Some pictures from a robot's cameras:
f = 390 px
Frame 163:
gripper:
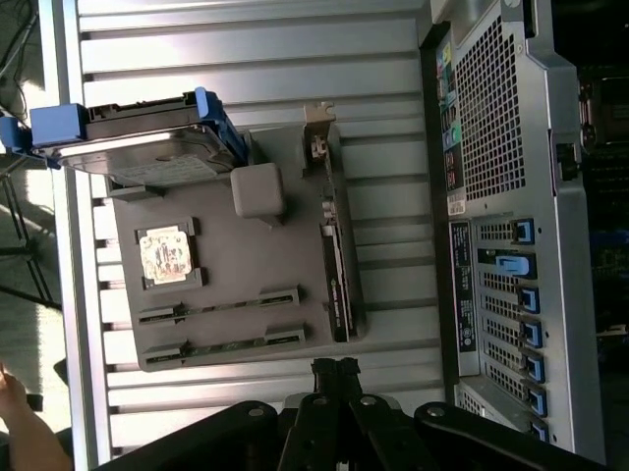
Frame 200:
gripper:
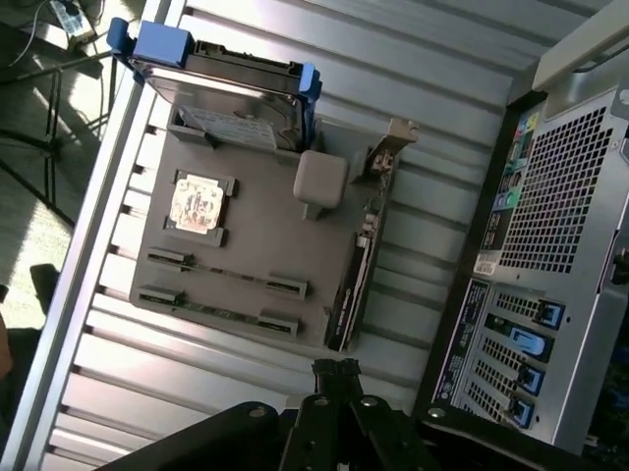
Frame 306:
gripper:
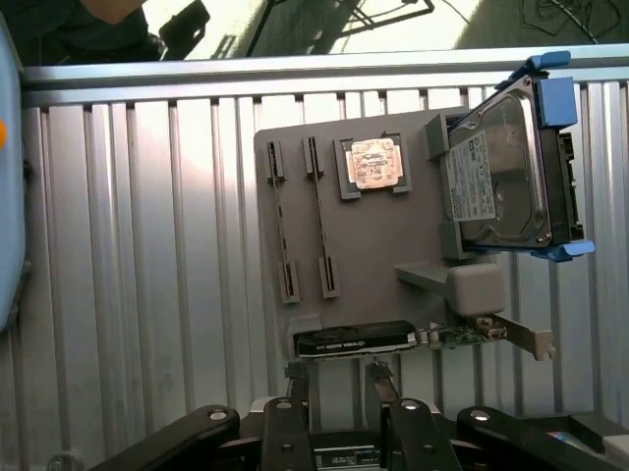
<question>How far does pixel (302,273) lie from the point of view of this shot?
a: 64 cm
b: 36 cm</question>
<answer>b</answer>
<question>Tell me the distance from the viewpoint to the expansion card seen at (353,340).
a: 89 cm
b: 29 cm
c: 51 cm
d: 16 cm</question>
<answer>b</answer>
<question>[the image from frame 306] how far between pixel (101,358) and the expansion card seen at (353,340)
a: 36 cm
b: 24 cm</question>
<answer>b</answer>
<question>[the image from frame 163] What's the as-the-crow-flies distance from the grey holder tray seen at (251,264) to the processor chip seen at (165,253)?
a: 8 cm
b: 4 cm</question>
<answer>a</answer>
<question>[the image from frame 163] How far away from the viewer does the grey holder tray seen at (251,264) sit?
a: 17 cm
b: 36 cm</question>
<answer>b</answer>
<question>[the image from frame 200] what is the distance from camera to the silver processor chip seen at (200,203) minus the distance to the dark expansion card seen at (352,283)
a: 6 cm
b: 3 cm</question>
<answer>a</answer>
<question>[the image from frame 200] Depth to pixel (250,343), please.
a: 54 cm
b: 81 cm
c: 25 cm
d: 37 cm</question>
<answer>d</answer>
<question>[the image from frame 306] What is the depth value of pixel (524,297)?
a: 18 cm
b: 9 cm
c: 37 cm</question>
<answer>c</answer>
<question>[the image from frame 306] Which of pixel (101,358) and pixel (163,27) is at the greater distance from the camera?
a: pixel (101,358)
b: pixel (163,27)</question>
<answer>b</answer>
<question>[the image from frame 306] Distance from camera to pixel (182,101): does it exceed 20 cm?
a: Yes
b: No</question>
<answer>a</answer>
